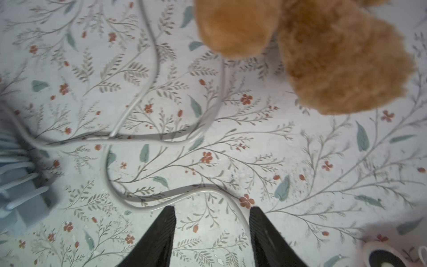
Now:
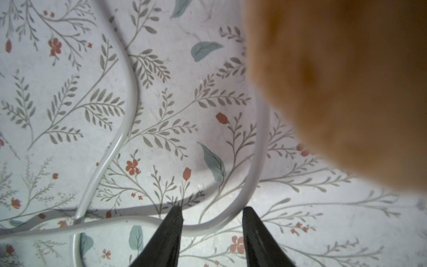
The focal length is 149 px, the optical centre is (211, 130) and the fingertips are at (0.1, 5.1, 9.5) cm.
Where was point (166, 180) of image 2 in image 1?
[167, 116]
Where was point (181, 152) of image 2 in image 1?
[178, 100]
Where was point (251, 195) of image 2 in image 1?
[215, 126]
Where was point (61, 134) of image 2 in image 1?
[107, 87]
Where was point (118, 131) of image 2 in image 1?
[143, 87]
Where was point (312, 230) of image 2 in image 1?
[247, 148]
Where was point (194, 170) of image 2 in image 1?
[184, 111]
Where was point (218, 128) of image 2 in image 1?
[200, 87]
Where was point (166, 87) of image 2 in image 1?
[173, 63]
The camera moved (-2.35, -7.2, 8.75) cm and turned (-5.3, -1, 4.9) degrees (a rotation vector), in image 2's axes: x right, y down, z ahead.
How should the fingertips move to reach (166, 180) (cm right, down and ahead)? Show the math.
Match in image 1: (167, 116)
Lens distortion: small
Corrected for the turn = (167, 116) rotated by (5.3, 1, -4.9) degrees = (168, 106)
Disparity in y = 106 − 180 = -74 px
Pixels from centre = 106 − 130 = -24 px
Depth = (focal length × move down − pixels from centre × move ahead) ÷ disparity = (149 × (-7.2) − (-24) × 8.75) ÷ (-74) = (-1072.8 − (-210)) ÷ (-74) = -862.8 ÷ (-74) = 11.7 cm
Right of the camera ≈ -3.5 cm
Down from the camera ≈ 3.6 cm
From the fingertips = (right, down, depth) − fingertips = (-3.5, 3.6, 11.7) − (0.1, 5.1, 9.5) = (-3.6, -1.5, 2.2) cm
Would closing now pinch that exact spot? no
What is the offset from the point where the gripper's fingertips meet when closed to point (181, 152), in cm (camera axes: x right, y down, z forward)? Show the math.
Match in image 1: (178, 100)
Lens distortion: small, but non-square pixels can throw off triangulation
Depth ≈ 12.1 cm
Right of the camera = (x − centre x) × depth ÷ focal length = (181 − 211) × 12.1 ÷ 149 = -2.4 cm
Down from the camera = (y − centre y) × depth ÷ focal length = (152 − 130) × 12.1 ÷ 149 = 1.8 cm
From the fingertips = (right, down, depth) − fingertips = (-2.4, 1.8, 12.1) − (0.1, 5.1, 9.5) = (-2.5, -3.3, 2.6) cm
Would closing now pinch that exact spot? no
